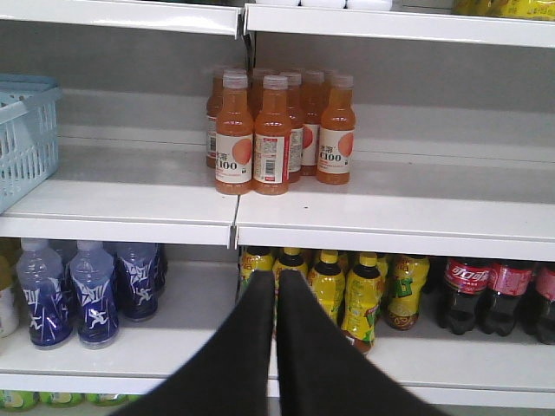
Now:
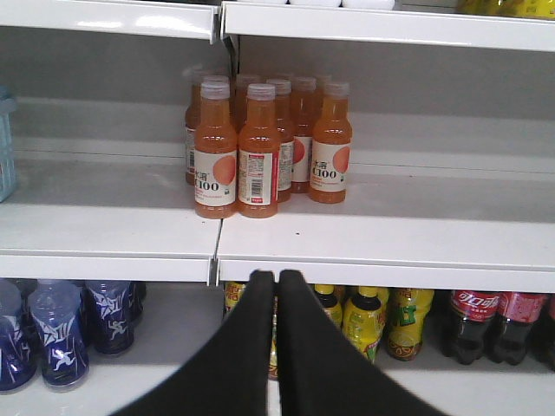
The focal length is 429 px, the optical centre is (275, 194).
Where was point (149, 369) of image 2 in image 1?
[170, 333]
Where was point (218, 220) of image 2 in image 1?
[235, 196]
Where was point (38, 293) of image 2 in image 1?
[78, 258]
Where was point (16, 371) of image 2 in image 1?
[55, 328]
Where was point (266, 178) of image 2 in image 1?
[279, 159]
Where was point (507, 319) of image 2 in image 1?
[497, 293]
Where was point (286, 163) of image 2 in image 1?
[296, 147]
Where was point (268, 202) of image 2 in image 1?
[280, 180]
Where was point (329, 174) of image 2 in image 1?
[334, 158]
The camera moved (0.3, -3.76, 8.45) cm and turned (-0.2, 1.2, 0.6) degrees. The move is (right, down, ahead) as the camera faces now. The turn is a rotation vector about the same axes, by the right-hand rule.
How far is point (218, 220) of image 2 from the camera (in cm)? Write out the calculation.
Same point in image 1: (235, 196)
Lens distortion: small
With the camera's turn undone = (235, 196) rotated by (0.2, -1.2, -0.6) degrees = (226, 195)
Disparity in y = 195 - 220 = -25 px
Pixels from centre = 195 - 194 = 1 px
Depth = (focal length · move down - pixels from centre · move ahead) / disparity = (429 · (-3.76) - 1 · 8.45) / (-25) = (-1613.04 - 8.45) / (-25) = -1621.49 / (-25) = 64.9 cm
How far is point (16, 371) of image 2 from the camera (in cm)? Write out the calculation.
Same point in image 1: (55, 328)
Lens distortion: small
With the camera's turn undone = (55, 328) rotated by (0.2, -1.2, -0.6) degrees = (45, 330)
Disparity in y = 330 - 371 = -41 px
Pixels from centre = 330 - 194 = 136 px
Depth = (focal length · move down - pixels from centre · move ahead) / disparity = (429 · (-3.76) - 136 · 8.45) / (-41) = (-1613.04 - 1149.2) / (-41) = -2762.24 / (-41) = 67.4 cm
